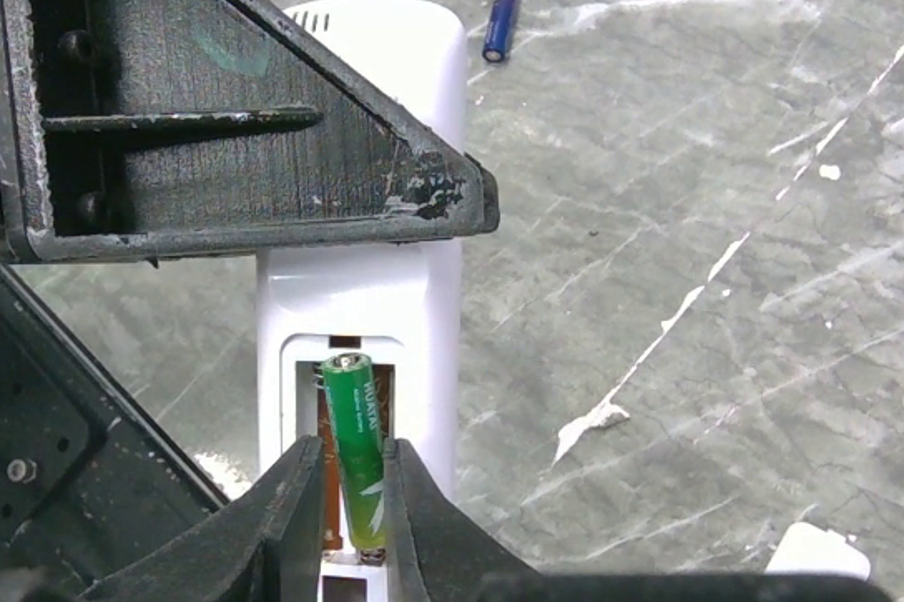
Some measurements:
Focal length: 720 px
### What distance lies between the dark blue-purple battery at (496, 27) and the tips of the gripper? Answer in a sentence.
The distance separating the dark blue-purple battery at (496, 27) from the fingertips is 0.243 m.

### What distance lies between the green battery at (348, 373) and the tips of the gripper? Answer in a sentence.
The distance separating the green battery at (348, 373) from the fingertips is 0.019 m.

